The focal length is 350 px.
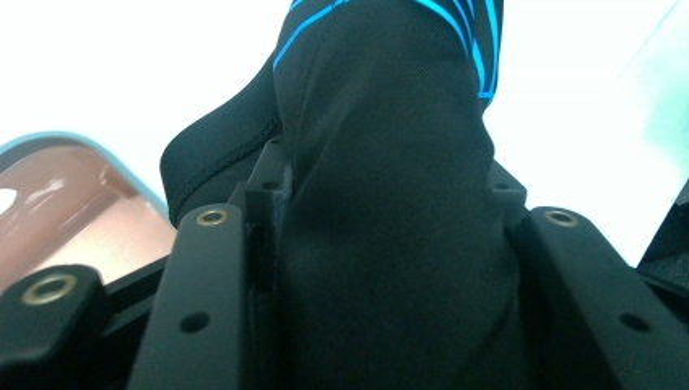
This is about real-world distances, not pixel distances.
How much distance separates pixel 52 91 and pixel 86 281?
0.978ft

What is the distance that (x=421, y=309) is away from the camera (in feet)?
0.20

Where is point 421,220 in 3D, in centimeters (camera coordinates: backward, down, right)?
(-7.1, 0.5, 1.5)

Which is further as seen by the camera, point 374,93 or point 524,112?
point 524,112

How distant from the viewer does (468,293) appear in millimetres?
63

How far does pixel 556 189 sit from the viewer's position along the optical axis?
31.4 centimetres

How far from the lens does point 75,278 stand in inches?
2.46

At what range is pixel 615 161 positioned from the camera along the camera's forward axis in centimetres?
33.0

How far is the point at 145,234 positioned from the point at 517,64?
0.36 metres

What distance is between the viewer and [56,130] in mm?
268

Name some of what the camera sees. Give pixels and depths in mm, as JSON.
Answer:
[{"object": "dark fabric", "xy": [390, 202], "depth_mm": 73}]

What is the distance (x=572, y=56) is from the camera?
0.35 metres

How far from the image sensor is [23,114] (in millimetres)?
269

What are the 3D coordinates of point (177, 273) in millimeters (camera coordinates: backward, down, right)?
(-61, 14, -29)

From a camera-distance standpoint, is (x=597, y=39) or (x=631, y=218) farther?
(x=597, y=39)

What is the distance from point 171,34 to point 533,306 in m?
0.34

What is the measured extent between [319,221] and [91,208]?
25.4 cm

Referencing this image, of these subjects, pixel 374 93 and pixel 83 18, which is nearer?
pixel 374 93
